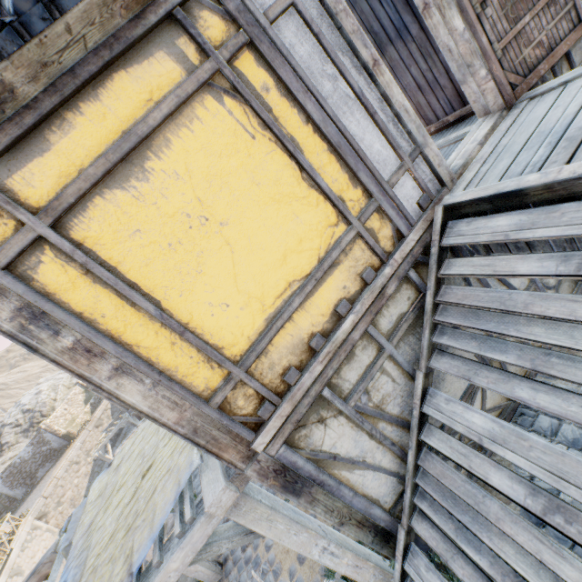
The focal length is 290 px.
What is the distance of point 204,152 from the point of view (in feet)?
7.54

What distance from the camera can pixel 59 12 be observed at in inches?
57.5

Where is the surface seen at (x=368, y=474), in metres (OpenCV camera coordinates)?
(0.85, 2.00, 3.18)

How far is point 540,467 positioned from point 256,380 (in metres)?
2.27

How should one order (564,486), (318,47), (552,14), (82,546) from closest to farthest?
(564,486)
(318,47)
(552,14)
(82,546)

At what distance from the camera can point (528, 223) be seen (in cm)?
235

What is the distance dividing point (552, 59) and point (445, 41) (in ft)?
4.19

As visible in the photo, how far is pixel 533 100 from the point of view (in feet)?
10.6

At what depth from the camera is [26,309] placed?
1953 mm

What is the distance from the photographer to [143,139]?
2.10 metres

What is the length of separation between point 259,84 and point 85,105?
1300 millimetres

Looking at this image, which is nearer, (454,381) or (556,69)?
(454,381)

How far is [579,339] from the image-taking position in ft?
6.64

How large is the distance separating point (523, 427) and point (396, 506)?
6.81 ft

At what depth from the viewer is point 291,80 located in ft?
8.14

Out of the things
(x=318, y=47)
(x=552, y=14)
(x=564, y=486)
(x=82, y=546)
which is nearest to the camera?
(x=564, y=486)

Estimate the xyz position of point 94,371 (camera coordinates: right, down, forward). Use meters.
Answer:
(-1.44, 0.59, 2.13)

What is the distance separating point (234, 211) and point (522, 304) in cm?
247

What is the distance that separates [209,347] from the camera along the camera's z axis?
94.7 inches

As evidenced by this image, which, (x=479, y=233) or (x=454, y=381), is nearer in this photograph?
(x=479, y=233)

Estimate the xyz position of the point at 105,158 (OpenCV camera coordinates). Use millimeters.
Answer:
(-1288, -921, 2025)

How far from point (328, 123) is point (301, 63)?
537 mm

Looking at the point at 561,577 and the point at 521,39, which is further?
the point at 521,39
